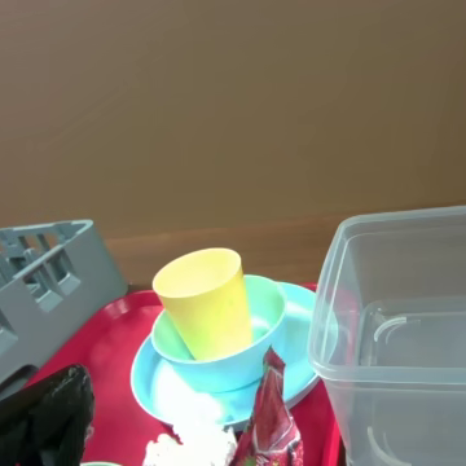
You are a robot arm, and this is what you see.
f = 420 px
1. How far apart sideways are the gripper tips and the yellow cup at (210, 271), and in what direction?
1. 73 millimeters right
2. 73 millimeters left
2.
2. how far forward along the gripper's pointing direction is the yellow cup relative to the finger tips
1. 418 millimeters
2. 1248 millimeters
3. 723 millimeters
4. 242 millimeters
4.
